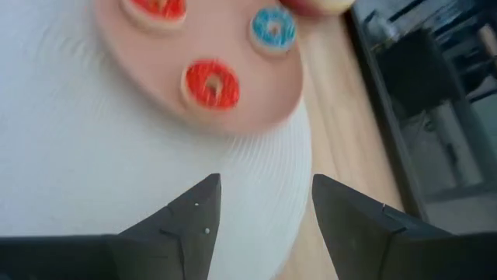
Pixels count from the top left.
Supposing the image were spun a quarter turn four times, would the blue donut lie to the right or left of the white disc? right
Would moving the white disc a bit to the left, as the camera sees it, bring it sideways closer to the blue donut? no
If the camera moved only as far as the white disc is away, would it still fall short of the blue donut? yes
If the photo is rotated 90 degrees clockwise, which ends up farther left: the blue donut or the white disc? the white disc
If the blue donut were put where the white disc is and the white disc where the blue donut is, would the white disc be moving away from the camera? yes
